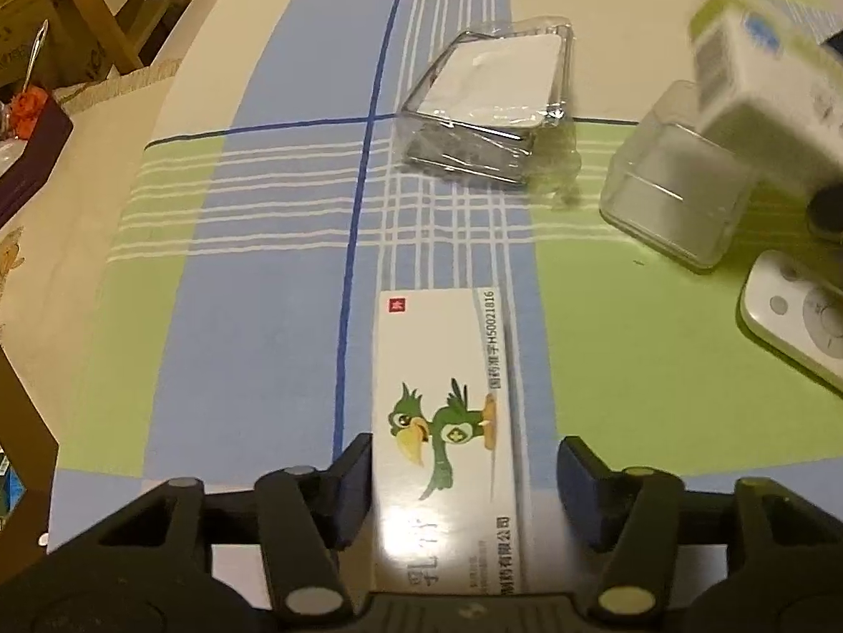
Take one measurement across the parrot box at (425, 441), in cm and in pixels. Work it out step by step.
Real span ≈ 3.7 cm
Endpoints: (373, 442), (511, 441)
Apparent span = √((511 − 373)² + (442 − 441)²) = 138 px
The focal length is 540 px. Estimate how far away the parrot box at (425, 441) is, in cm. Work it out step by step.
Depth = focal length × real span ÷ apparent span = 540 × 3.7 ÷ 138 = 14.5 cm
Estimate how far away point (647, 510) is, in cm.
8.4
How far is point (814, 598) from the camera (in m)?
0.052
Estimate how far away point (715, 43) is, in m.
0.154
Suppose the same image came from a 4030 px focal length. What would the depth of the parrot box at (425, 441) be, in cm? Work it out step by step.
Depth = focal length × real span ÷ apparent span = 4030 × 3.7 ÷ 138 = 108.1 cm
